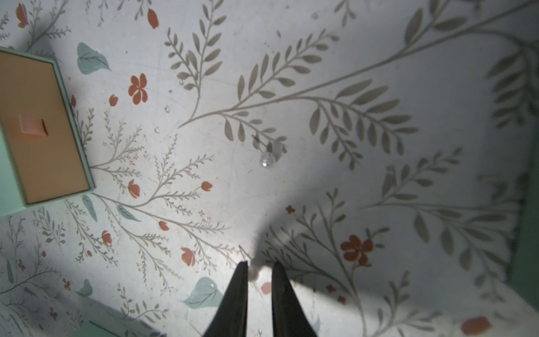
Tell me the gap between the fingertips and the earrings near 253,273.
Answer: roughly 1.1 centimeters
